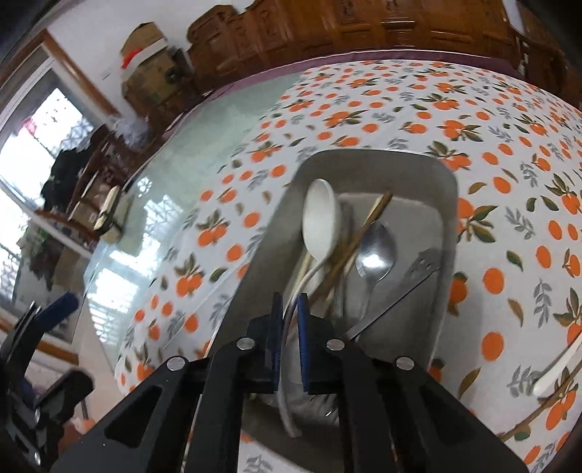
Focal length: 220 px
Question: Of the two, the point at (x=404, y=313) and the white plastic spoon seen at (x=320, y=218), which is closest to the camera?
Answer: The point at (x=404, y=313), I think.

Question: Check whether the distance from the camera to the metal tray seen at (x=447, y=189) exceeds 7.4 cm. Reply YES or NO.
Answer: YES

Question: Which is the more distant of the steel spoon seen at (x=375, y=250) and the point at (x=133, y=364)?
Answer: The point at (x=133, y=364) sits farther back.

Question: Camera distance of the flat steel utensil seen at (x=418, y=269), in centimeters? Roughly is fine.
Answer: About 15 cm from the camera.

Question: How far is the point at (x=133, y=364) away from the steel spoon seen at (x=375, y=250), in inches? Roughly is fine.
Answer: Around 13 in, point to point.

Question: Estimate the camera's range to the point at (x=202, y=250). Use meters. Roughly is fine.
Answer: It's roughly 0.26 m from the lens.

